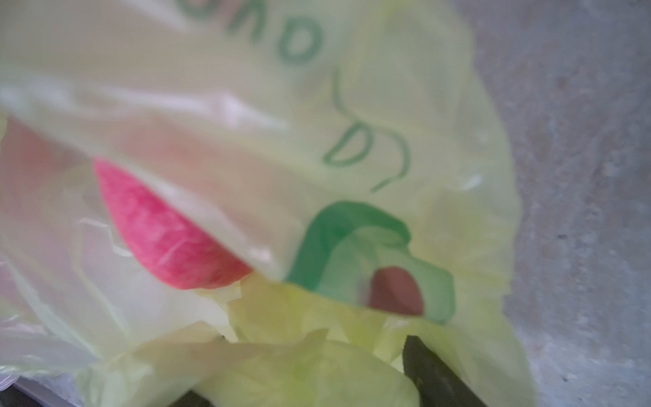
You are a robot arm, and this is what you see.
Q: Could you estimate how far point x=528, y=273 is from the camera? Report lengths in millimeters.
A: 102
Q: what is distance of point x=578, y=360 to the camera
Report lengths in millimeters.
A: 103
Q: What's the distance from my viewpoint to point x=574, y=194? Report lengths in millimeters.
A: 92
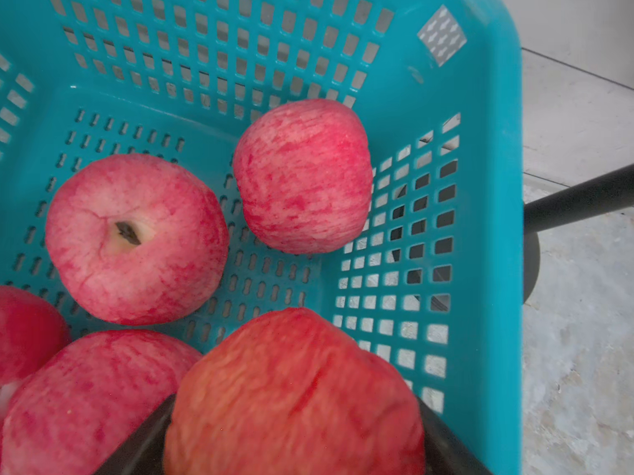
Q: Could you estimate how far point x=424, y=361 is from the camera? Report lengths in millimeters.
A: 107
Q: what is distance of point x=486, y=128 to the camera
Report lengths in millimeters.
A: 106
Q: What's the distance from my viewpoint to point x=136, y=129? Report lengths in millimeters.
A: 171
